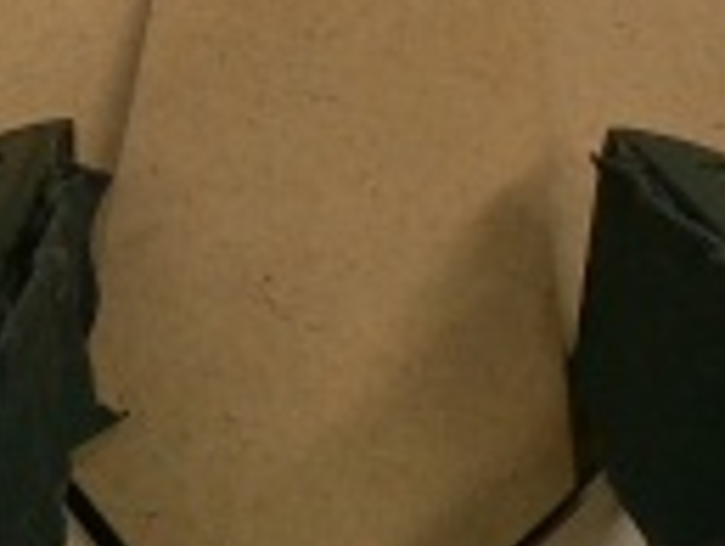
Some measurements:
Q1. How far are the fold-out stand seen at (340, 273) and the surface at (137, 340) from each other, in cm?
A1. 1.7 centimetres

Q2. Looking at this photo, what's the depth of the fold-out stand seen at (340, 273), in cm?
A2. 9.7 centimetres

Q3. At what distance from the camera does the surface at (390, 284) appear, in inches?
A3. 3.9 inches

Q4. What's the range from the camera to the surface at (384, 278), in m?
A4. 0.098 metres

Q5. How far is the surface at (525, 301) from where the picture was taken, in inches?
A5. 3.9 inches

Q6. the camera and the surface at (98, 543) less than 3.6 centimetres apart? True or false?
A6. false

